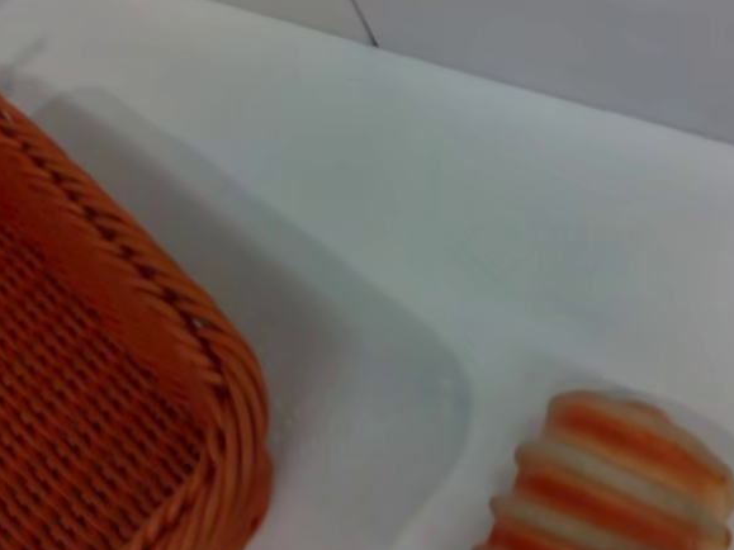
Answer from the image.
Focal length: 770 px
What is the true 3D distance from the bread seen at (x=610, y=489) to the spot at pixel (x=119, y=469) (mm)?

148

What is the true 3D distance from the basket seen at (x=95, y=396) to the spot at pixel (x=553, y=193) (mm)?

167

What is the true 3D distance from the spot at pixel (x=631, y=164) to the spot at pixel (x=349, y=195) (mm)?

97

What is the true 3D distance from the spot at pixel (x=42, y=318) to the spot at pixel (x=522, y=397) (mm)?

169

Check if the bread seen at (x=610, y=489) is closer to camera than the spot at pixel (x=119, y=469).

yes

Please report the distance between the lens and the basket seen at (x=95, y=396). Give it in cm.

25.8

